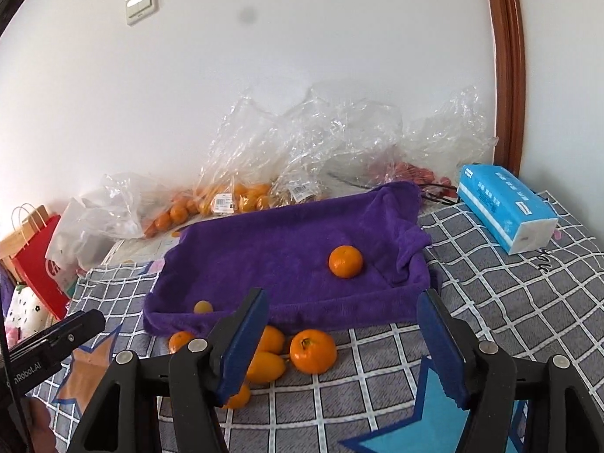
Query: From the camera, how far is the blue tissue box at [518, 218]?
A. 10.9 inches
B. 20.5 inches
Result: A.
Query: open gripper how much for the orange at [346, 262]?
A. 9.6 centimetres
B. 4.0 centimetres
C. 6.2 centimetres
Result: B.
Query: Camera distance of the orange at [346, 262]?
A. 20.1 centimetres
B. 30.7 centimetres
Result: B.
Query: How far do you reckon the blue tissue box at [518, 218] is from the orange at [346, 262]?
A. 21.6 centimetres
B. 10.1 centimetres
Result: A.
